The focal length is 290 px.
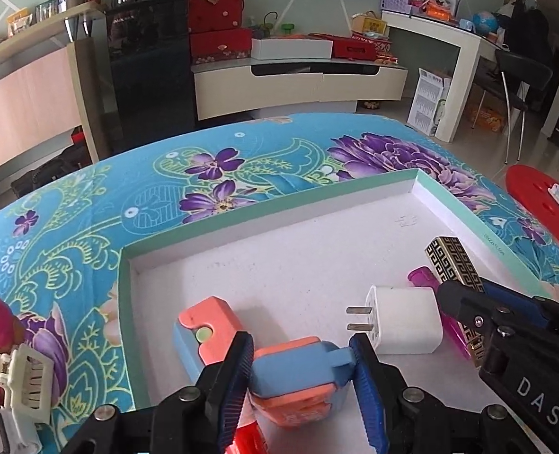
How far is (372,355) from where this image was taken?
0.09 m

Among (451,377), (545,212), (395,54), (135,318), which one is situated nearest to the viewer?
(451,377)

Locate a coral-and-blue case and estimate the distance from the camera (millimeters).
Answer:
(205, 332), 155 millimeters

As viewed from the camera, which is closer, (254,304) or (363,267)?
(254,304)

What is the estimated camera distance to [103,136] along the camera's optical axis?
39.77 inches

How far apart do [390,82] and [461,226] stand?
168.2 cm

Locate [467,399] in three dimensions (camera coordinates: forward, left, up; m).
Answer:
(0.132, -0.120, -0.107)

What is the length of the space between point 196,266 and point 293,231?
84 mm

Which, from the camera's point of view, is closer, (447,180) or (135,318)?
(135,318)

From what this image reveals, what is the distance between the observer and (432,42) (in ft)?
5.73

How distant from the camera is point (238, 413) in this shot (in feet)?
0.27

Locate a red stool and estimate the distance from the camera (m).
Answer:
(529, 185), 0.361 m

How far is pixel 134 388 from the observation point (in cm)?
12.2

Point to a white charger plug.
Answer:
(402, 327)

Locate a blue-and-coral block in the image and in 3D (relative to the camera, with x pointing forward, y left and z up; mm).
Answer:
(293, 367), at (95, -4, -50)

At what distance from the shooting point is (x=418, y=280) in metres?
0.20

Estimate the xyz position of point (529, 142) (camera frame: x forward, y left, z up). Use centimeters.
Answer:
(196.0, -237.8, 93.5)

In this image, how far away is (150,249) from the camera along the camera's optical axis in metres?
0.20

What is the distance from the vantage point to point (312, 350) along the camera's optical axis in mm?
99

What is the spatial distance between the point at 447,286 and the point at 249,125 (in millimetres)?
335

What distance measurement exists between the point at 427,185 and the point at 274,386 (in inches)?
10.15
